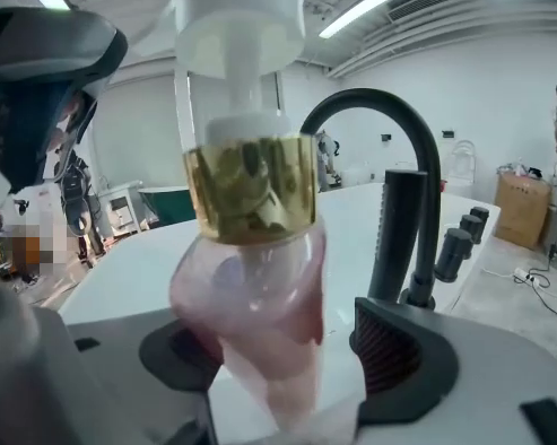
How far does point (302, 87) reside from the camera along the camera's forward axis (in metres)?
3.06

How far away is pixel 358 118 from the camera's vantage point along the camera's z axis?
10.754 ft

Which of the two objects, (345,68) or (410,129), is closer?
(410,129)

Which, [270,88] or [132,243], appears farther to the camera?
[270,88]

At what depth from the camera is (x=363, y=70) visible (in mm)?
2638

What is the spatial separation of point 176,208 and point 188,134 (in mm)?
1411

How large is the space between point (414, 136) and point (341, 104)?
3.63 inches

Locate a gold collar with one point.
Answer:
(253,186)

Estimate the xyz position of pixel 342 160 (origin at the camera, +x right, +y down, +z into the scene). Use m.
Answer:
(1.583, -1.518, 3.885)

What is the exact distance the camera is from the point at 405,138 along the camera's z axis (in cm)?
248.3

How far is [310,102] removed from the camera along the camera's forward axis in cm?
322.0

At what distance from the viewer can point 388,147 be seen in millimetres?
2881

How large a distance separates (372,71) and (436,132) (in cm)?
187.8

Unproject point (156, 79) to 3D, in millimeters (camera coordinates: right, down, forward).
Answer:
(-2206, -2484, 2112)

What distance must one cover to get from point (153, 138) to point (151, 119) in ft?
1.14

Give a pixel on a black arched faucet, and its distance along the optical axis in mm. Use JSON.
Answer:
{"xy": [379, 99], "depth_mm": 139}

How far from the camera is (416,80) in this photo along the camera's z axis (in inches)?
72.86

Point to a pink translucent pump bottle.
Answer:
(255, 293)

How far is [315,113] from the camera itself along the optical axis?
19.9 cm

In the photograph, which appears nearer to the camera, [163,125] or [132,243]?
[132,243]
